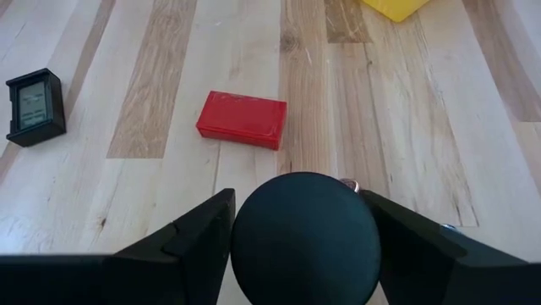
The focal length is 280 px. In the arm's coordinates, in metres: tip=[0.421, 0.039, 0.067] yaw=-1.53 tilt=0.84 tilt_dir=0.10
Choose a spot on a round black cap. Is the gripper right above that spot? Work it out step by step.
Round black cap: pixel (305, 236)
Spot straight below the gripper: (297, 200)
Gap right in the picture ≈ 0.001 m
Gap up in the picture ≈ -0.018 m
Picture right, in the arm's axes = (cos(yaw), sin(yaw)) = (cos(-1.53), sin(-1.53)) = (0.041, -0.999)
Picture up, in the arm's axes = (-sin(yaw), cos(yaw)) = (0.999, 0.041)
Move = gap right * picture right + gap up * picture up = 0.001 * (0.041, -0.999) + (-0.018) * (0.999, 0.041) = (-0.018, -0.002) m
New position = tip + move = (0.421, 0.039) + (-0.018, -0.002) = (0.403, 0.037) m
Length of the move = sqrt((-0.018)^2 + (-0.002)^2) = 0.018 m
Lined up (within 0.02 m)? 0.018 < 0.02, so yes
